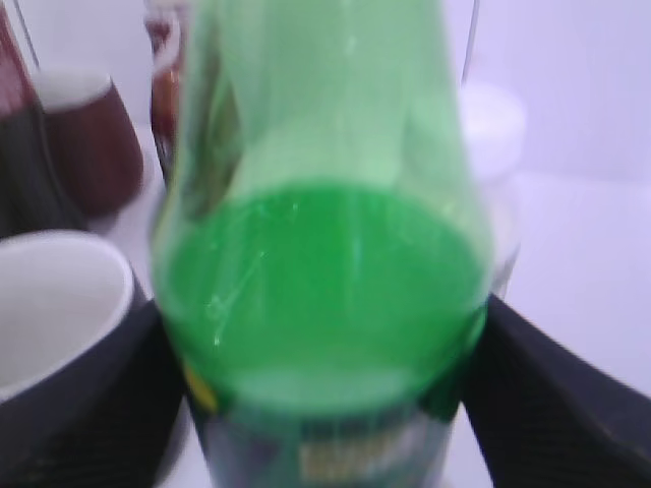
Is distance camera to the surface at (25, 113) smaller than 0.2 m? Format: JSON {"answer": false}
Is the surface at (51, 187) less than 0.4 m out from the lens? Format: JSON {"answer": true}
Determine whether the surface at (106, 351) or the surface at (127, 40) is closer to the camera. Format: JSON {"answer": "surface at (106, 351)"}
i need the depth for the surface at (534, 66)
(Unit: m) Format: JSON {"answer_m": 0.336}
